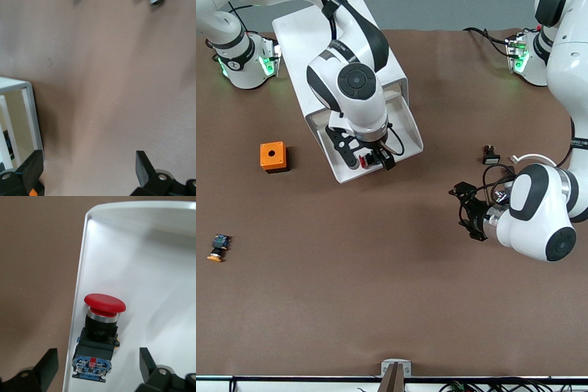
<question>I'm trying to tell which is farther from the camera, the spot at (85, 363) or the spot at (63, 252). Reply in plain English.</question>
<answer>The spot at (63, 252) is the more distant one.</answer>
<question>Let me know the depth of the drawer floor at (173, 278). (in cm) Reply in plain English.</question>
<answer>I'd say 16.6 centimeters.</answer>
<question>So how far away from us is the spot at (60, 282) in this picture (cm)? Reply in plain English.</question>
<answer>31.1 centimeters or so.</answer>
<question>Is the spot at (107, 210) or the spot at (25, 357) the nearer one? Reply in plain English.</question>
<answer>Going with the spot at (107, 210).</answer>
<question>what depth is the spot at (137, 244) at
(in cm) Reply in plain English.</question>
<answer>I'd say 15.8 centimeters.</answer>
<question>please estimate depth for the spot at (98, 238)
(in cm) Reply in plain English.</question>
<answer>That's 15.6 centimeters.</answer>
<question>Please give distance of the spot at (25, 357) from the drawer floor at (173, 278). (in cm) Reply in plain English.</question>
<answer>Close to 33.2 centimeters.</answer>
